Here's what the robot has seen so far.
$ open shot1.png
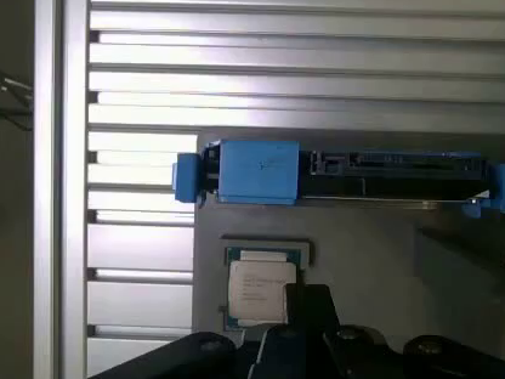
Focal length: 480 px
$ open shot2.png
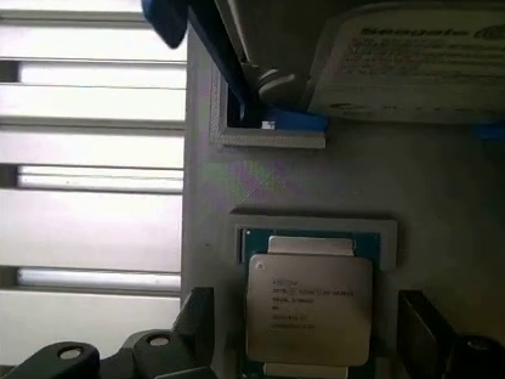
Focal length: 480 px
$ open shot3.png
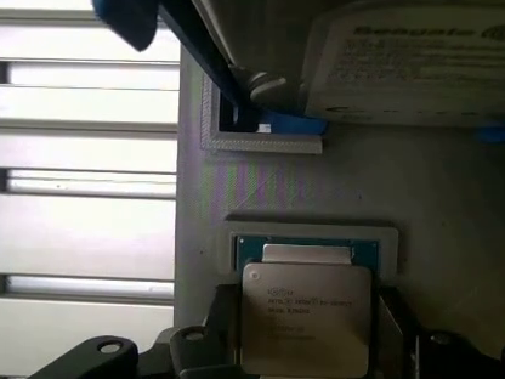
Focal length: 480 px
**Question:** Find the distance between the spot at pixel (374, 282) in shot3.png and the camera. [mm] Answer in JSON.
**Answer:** {"estimate_mm": 154}

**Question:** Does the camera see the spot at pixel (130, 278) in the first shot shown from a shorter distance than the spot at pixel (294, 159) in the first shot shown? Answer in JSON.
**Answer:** {"estimate": false}

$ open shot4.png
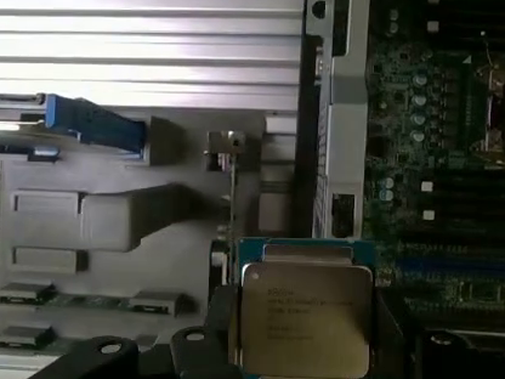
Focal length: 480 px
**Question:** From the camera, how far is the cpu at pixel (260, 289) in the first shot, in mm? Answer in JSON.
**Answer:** {"estimate_mm": 307}

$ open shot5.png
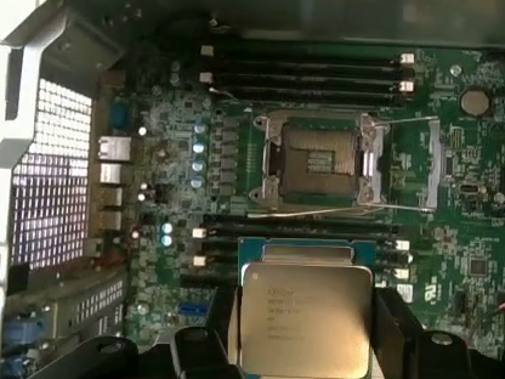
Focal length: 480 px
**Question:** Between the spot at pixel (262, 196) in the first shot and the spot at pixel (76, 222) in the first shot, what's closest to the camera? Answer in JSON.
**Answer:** {"estimate": "spot at pixel (262, 196) in the first shot"}

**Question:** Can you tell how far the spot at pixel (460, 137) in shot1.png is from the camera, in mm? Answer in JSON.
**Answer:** {"estimate_mm": 308}

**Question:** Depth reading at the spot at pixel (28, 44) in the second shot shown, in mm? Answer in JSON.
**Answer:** {"estimate_mm": 181}

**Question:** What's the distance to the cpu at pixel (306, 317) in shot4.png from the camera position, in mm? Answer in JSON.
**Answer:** {"estimate_mm": 140}

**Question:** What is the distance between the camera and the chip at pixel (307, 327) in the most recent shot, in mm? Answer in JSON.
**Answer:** {"estimate_mm": 139}

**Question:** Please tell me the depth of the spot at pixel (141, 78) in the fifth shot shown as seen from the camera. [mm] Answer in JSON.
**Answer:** {"estimate_mm": 377}

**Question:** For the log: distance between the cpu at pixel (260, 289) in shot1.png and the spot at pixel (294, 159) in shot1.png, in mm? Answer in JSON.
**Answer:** {"estimate_mm": 167}

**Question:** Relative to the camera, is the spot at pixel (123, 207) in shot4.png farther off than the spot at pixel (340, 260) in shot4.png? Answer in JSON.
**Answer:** {"estimate": true}

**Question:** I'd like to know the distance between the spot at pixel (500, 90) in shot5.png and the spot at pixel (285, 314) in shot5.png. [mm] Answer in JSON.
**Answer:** {"estimate_mm": 298}

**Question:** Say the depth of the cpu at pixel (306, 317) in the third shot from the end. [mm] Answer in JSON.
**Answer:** {"estimate_mm": 148}

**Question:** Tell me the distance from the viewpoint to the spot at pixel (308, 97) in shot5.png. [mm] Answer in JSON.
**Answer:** {"estimate_mm": 362}

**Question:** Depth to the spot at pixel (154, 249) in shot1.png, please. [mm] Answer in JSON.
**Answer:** {"estimate_mm": 327}

